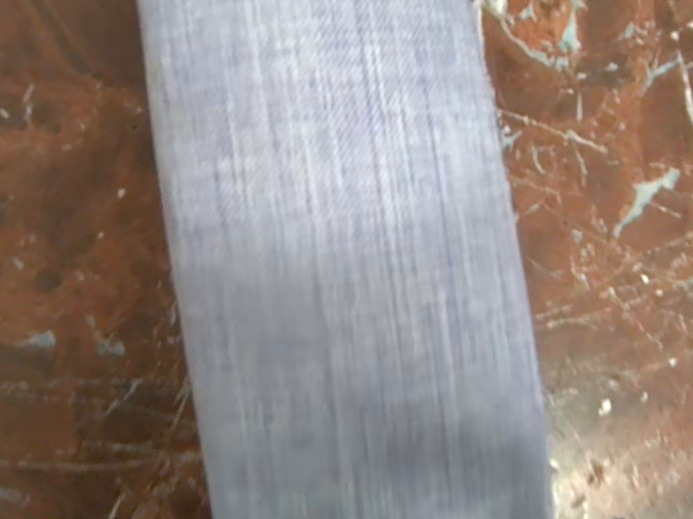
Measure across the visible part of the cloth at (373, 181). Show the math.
Physical span ≈ 5.7 cm
Opposite edges: (165, 215), (501, 161)
Span in the image = √((501 - 165)² + (215 - 161)²) = 340 px
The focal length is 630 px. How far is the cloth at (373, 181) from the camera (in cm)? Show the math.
Distance = focal length · physical span / span in the image = 630 · 5.7 / 340 = 10.6 cm
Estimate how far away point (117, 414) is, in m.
0.126
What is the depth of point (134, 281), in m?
0.127
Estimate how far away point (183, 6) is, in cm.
9.8
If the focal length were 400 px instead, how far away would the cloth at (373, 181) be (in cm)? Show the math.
Distance = focal length · physical span / span in the image = 400 · 5.7 / 340 = 6.7 cm
